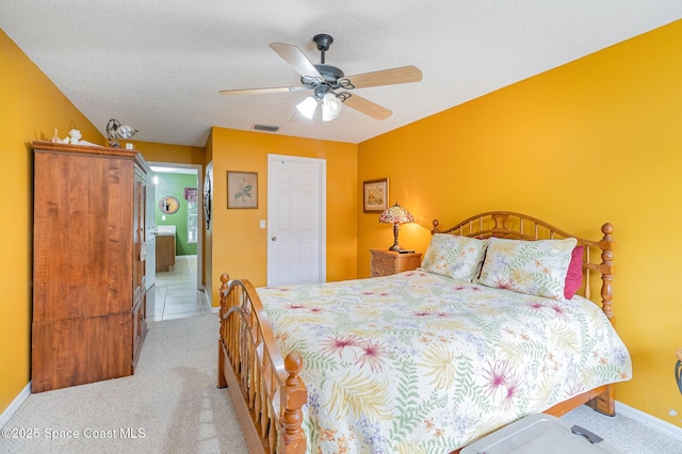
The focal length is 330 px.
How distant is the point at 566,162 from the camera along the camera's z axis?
2566mm

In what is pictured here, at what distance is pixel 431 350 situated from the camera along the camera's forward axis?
57.2 inches

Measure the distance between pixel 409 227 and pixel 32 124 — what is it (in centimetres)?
375

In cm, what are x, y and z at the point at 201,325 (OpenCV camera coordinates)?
(-166, 118, 395)

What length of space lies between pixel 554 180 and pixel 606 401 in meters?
1.60

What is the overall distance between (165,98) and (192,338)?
248 cm

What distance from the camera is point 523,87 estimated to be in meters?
2.84

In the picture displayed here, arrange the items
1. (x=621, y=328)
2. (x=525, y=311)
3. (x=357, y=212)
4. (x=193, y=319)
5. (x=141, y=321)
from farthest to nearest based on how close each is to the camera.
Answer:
1. (x=357, y=212)
2. (x=193, y=319)
3. (x=141, y=321)
4. (x=621, y=328)
5. (x=525, y=311)

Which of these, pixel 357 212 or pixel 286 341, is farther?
pixel 357 212

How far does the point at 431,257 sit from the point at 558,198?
1.14 m

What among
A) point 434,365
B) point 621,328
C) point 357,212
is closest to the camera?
point 434,365

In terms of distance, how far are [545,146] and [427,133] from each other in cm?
140

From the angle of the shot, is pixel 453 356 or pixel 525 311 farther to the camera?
pixel 525 311

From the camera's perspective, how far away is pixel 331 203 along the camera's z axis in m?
5.14

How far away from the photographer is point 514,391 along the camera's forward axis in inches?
62.5

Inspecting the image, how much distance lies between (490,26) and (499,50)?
14.2 inches

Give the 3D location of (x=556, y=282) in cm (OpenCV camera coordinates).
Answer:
(141, 36, 215)

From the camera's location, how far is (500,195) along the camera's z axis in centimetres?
307

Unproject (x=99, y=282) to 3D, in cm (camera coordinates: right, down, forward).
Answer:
(-190, 44, 261)

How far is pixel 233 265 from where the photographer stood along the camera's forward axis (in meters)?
4.44

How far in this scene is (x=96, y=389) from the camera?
8.20 ft

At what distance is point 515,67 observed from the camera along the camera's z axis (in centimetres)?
261

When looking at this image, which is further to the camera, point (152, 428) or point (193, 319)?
point (193, 319)
